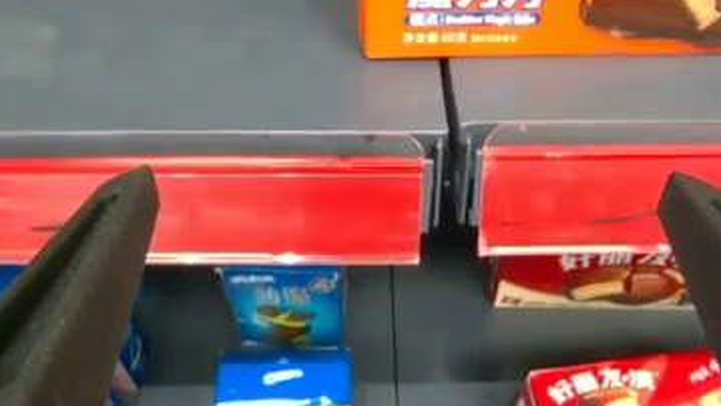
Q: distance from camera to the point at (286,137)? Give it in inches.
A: 9.2in.
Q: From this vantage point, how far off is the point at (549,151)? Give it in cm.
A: About 23.0cm from the camera.
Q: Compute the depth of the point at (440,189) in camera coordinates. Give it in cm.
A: 24.7cm, roughly.
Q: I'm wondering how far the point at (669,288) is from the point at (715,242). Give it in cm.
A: Best guess: 57.9cm.
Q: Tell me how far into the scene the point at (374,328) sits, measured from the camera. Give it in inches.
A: The point at (374,328) sits about 25.3in away.
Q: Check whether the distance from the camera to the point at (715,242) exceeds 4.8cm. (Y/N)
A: Y
